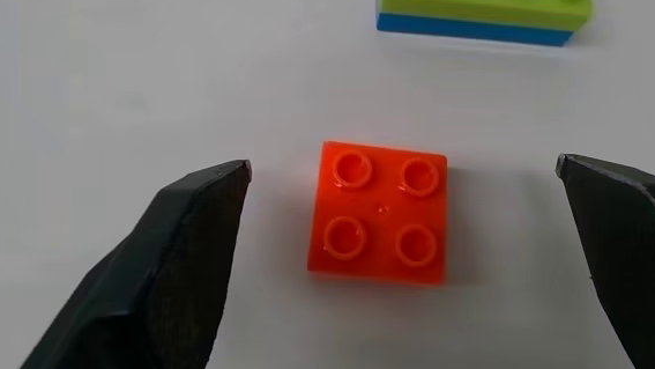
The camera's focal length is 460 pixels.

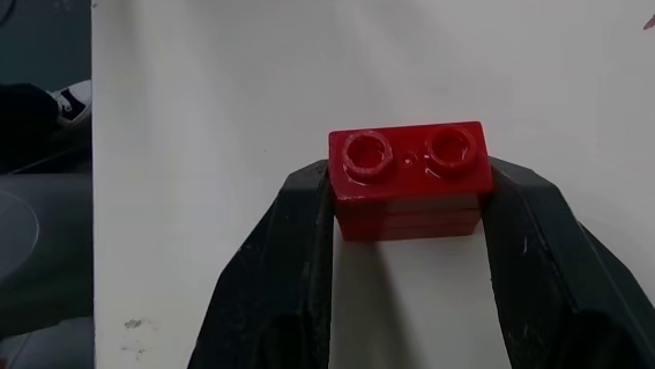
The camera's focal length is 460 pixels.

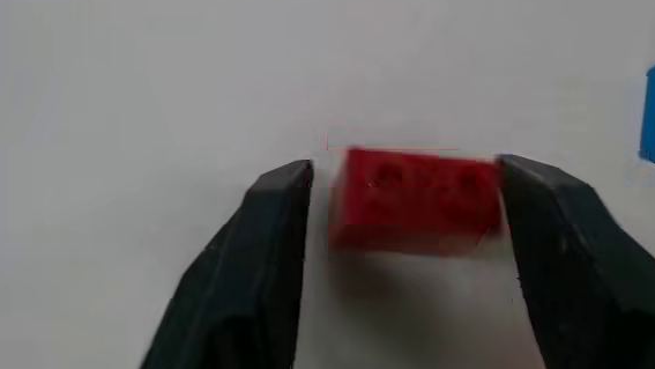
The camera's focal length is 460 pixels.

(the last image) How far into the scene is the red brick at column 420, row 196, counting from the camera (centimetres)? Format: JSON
{"answer_cm": 9.4}
